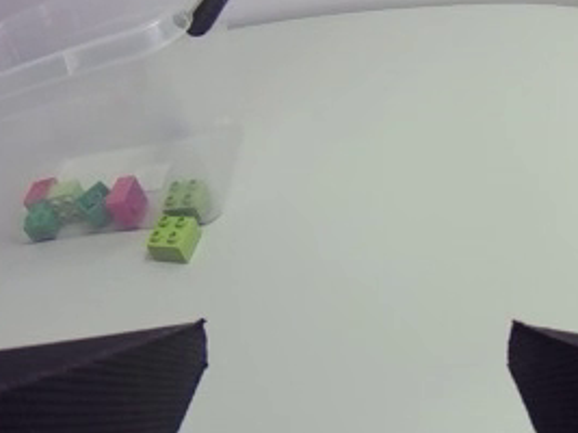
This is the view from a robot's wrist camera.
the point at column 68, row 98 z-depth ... 308 millimeters.
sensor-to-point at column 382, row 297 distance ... 311 millimeters.
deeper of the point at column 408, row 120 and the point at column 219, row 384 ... The point at column 408, row 120.
